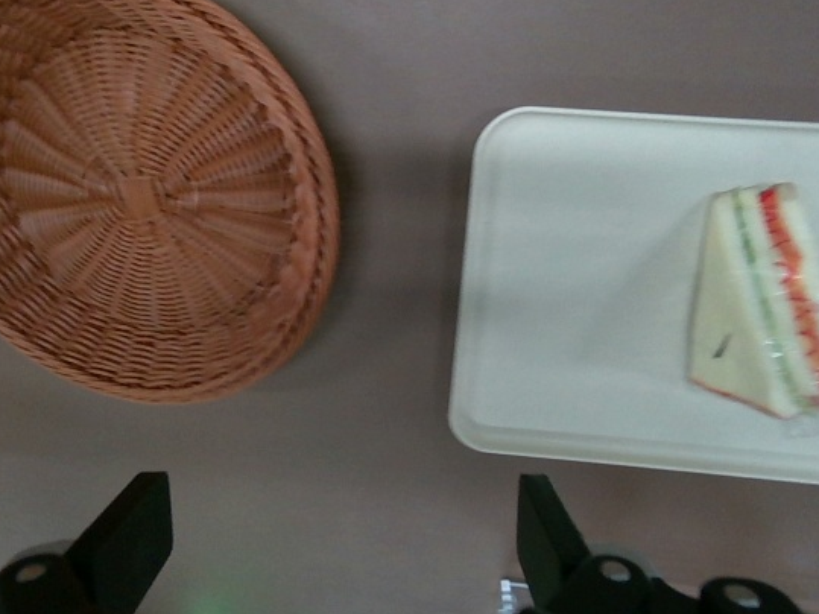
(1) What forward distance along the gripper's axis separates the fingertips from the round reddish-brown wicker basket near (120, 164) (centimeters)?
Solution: About 27.0 centimeters.
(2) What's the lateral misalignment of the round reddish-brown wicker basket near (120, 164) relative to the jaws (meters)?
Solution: Left 0.178 meters.
